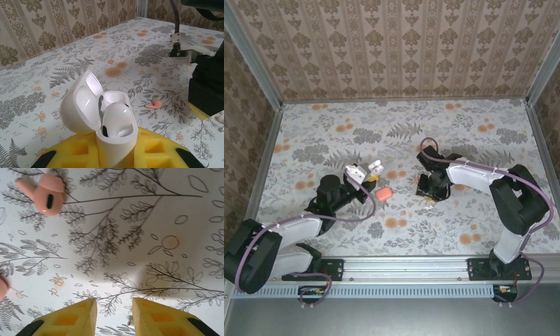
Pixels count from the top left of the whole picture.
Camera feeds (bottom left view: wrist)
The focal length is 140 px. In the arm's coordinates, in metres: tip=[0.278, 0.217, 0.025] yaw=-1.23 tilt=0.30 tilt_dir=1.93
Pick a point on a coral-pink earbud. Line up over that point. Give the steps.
Coral-pink earbud: at (47, 193)
Where the gripper would land: (119, 290)
Gap right in the picture ≈ -0.036 m
Gap up in the picture ≈ 0.070 m
Picture right, in the arm's axes = (cos(yaw), sin(yaw)) = (cos(-1.23), sin(-1.23)) = (0.334, -0.942)
Picture up, in the arm's axes = (-sin(yaw), cos(yaw)) = (0.942, 0.334)
Move = gap right · picture right + gap up · picture up = -0.036 · (0.334, -0.942) + 0.070 · (0.942, 0.334) = (0.054, 0.057) m
Target = tip + move = (0.278, 0.217) + (0.054, 0.057) = (0.332, 0.274) m
Distance to move = √(0.054² + 0.057²) = 0.079 m
Lined up to begin with (within 0.02 m)? 0.079 ≥ 0.02, so no
